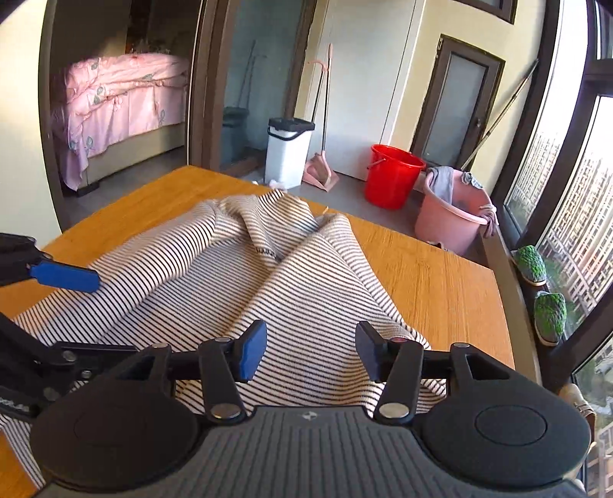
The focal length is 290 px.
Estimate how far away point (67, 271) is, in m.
0.148
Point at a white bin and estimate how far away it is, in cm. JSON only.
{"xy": [288, 135], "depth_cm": 138.1}
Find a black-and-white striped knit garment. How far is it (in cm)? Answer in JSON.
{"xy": [235, 261], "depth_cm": 25.9}
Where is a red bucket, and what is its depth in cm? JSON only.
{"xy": [394, 170], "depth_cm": 150.6}
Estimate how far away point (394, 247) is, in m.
0.364
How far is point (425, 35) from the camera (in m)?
1.243
